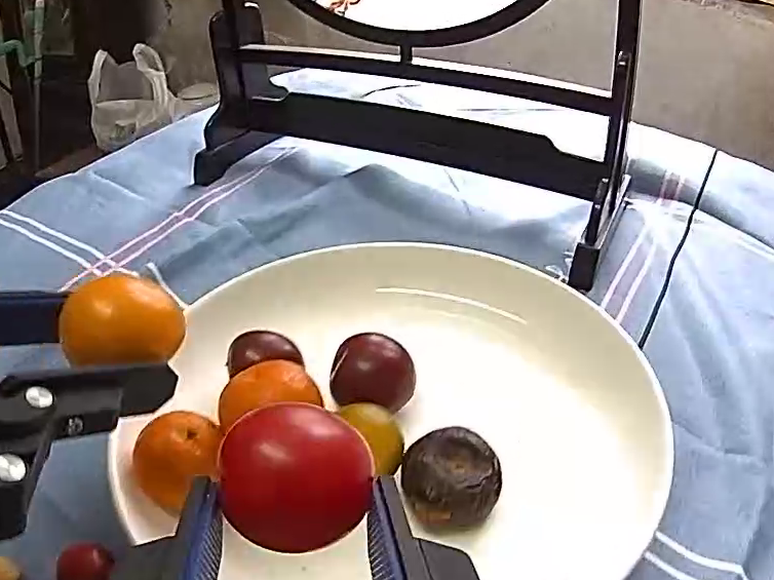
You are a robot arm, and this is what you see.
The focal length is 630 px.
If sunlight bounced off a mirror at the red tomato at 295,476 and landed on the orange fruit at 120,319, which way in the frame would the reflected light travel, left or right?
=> left
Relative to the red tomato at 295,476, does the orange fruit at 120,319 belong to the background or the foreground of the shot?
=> the background
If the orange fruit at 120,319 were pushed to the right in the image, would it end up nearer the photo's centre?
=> yes
